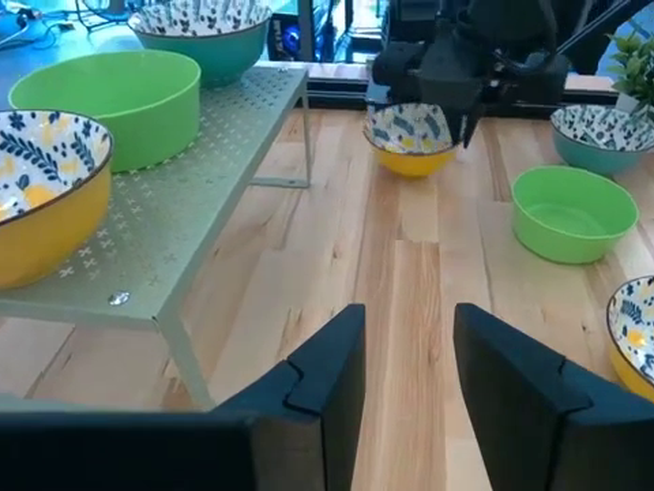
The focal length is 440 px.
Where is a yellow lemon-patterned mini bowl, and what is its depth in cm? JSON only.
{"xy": [406, 134], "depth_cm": 54.6}
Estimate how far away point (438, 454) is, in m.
0.296
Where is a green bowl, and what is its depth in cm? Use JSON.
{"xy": [577, 212], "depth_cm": 47.6}
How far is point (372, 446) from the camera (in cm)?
30.0
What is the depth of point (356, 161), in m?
0.564
